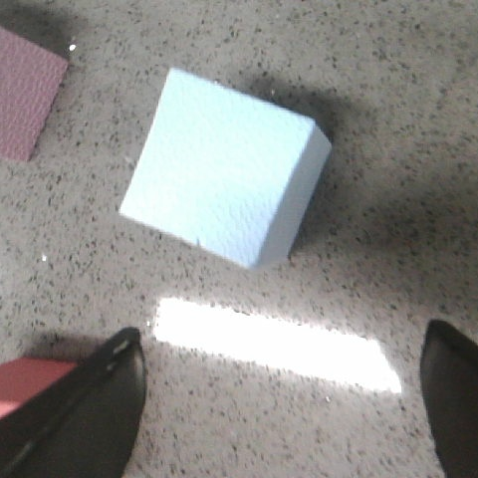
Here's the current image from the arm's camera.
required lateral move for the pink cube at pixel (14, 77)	left
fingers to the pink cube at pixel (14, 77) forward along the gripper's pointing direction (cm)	14.2
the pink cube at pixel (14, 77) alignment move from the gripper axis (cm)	12.9 to the left / 5.5 up
